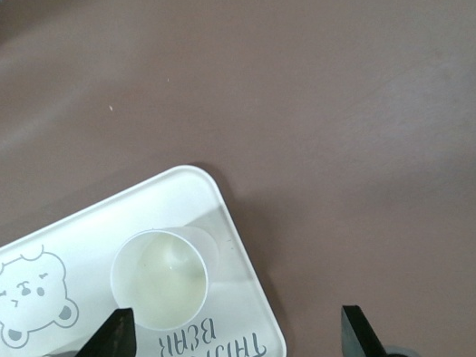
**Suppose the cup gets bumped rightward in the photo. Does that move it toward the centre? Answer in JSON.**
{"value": "yes"}

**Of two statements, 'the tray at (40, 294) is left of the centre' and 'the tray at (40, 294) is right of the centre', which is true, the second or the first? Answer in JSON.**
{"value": "the first"}

